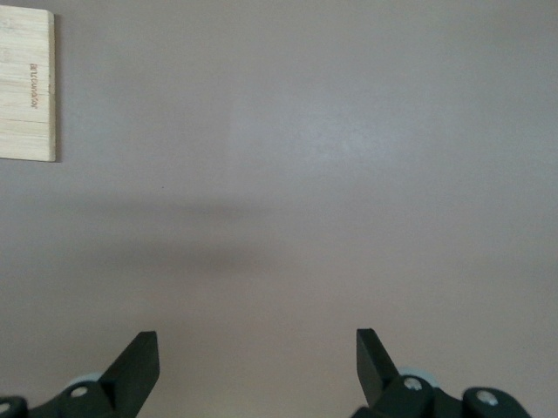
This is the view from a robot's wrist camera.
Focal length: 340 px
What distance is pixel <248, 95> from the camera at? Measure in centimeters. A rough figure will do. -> Approximately 57 centimeters.
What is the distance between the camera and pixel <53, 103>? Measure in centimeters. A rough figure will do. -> 56 centimeters.
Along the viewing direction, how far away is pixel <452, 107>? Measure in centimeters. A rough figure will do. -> It's roughly 58 centimeters from the lens.
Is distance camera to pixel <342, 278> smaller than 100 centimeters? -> Yes.
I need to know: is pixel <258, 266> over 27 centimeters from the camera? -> Yes.
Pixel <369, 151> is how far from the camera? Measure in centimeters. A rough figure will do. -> About 59 centimeters from the camera.
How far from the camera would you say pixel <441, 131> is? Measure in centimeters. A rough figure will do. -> Close to 59 centimeters.
